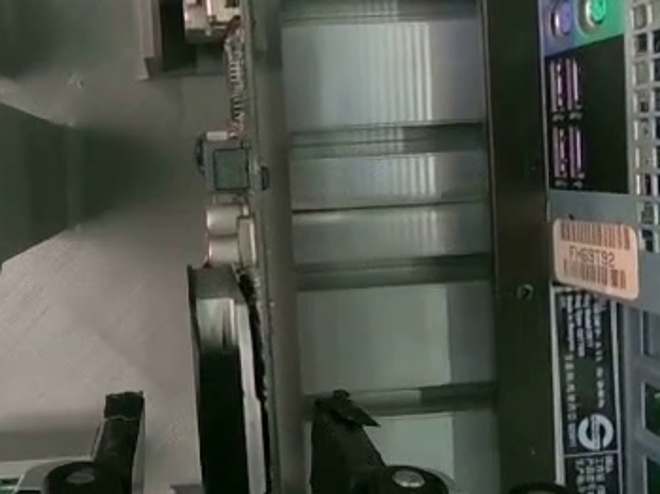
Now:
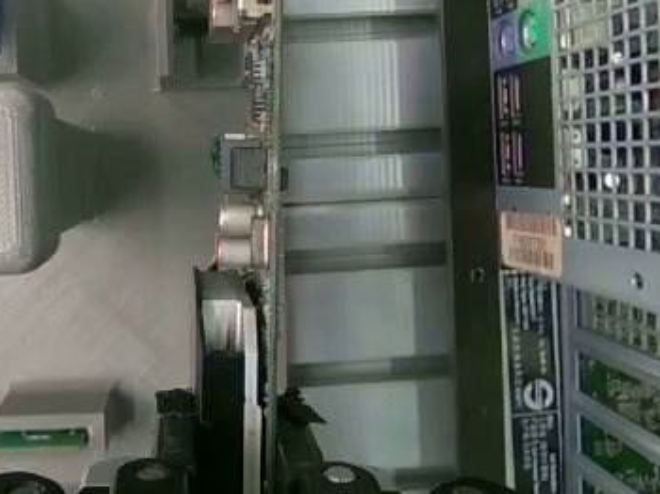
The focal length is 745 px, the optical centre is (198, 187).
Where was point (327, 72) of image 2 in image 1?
[345, 59]
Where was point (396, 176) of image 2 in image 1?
[429, 178]
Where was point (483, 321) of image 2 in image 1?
[532, 348]
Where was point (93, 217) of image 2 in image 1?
[74, 226]
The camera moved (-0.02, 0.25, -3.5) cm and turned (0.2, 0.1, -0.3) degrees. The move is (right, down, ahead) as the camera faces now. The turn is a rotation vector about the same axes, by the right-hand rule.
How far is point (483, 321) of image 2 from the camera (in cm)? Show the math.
Match in image 1: (532, 348)
Lens distortion: small
Without the rotation = (532, 348) rotated by (-0.2, -0.1, 0.3) degrees = (530, 352)
Parallax in x = 530 - 483 = 47 px
Pixels from centre = 530 - 198 = 332 px
Depth = (focal length * move right - pixels from centre * move ahead) / parallax = (745 * (-0.02) - 332 * (-3.5)) / 47 = (-14.9 - (-1162)) / 47 = 1147.1 / 47 = 24.4 cm
